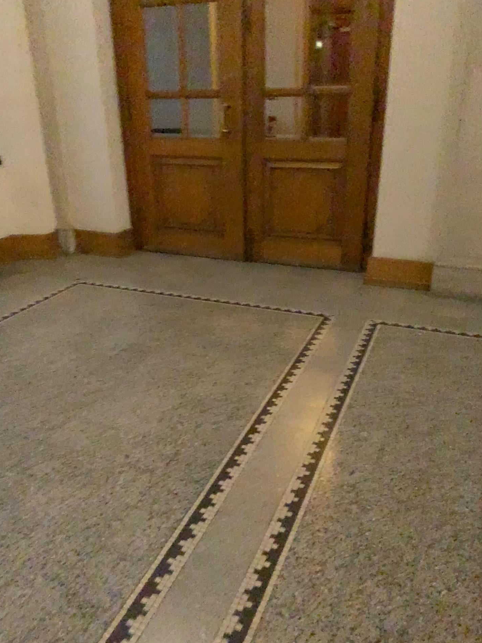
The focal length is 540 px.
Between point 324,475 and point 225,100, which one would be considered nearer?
point 324,475

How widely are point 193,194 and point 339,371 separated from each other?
2.55 m

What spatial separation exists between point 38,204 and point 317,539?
4.19 meters

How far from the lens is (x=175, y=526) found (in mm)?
1907

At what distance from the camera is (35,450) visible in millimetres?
2329

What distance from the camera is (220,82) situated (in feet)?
14.3

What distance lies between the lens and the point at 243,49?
418 centimetres

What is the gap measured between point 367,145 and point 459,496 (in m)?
2.91

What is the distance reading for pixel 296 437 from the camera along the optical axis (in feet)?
7.85

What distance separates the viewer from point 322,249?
4567 mm

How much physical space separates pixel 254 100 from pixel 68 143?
5.64 feet

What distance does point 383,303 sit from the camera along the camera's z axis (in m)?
3.88

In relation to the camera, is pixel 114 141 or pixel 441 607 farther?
pixel 114 141

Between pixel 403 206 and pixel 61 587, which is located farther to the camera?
pixel 403 206

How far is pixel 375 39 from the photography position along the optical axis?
150 inches

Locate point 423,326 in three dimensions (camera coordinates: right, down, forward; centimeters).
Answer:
(119, 3, 348)

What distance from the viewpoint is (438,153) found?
145 inches

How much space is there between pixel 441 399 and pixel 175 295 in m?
2.14

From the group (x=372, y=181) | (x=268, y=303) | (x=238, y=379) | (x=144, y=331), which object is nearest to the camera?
(x=238, y=379)

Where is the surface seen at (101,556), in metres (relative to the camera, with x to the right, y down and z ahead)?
(-0.46, 0.78, 1.79)

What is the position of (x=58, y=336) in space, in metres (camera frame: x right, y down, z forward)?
(-1.16, 0.09, 3.42)

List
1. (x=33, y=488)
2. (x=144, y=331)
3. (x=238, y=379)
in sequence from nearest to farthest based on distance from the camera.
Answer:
(x=33, y=488)
(x=238, y=379)
(x=144, y=331)

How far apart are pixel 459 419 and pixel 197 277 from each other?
2.53 meters
